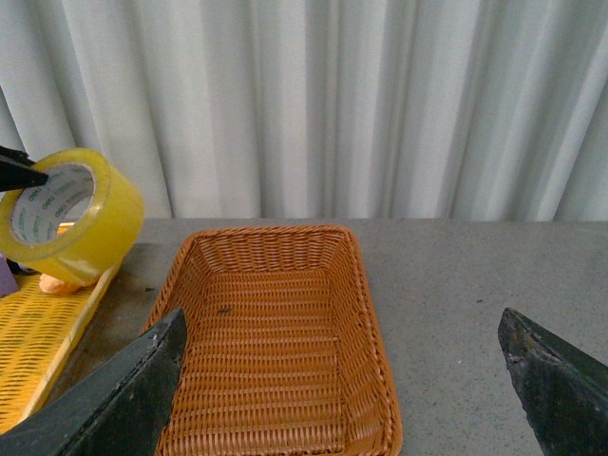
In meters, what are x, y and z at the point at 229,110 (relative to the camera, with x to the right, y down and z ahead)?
(-0.123, -0.200, 0.617)

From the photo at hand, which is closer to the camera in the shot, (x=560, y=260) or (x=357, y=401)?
(x=357, y=401)

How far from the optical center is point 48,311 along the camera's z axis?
19.51 inches

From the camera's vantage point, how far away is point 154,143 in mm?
655

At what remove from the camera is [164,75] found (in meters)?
0.596

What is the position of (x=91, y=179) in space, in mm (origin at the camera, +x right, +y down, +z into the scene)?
(-208, -53, 367)

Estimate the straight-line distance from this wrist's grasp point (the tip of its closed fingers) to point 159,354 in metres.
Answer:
0.044

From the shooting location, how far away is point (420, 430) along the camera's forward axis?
35.8 cm

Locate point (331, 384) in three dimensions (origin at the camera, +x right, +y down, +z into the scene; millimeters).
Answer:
(28, 156, 389)

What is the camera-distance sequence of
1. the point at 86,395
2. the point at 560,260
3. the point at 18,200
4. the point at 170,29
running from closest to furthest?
the point at 86,395
the point at 18,200
the point at 170,29
the point at 560,260

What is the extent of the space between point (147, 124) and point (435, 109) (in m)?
0.487

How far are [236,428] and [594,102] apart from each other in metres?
0.707

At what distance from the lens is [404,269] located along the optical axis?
0.587 meters

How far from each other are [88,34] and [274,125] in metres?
0.302

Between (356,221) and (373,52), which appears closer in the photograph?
(373,52)

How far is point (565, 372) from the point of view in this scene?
0.077 m

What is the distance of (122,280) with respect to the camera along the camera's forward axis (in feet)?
1.852

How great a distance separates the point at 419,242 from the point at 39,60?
2.234 feet

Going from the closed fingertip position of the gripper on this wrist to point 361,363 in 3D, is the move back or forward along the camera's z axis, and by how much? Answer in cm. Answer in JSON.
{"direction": "forward", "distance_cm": 27.3}

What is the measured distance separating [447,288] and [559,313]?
0.143 m

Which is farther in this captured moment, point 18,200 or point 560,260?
point 560,260

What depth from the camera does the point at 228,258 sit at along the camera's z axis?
56.0 cm

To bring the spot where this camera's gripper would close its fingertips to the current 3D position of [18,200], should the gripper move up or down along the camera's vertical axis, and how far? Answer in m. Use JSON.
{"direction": "up", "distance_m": 0.052}

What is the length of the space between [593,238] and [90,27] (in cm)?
88.9

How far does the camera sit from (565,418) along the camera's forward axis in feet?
0.254

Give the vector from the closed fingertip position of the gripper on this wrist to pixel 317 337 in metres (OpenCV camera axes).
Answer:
(0.008, 0.101, 0.346)

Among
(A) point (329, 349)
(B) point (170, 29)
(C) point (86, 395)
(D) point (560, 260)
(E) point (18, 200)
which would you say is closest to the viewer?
(C) point (86, 395)
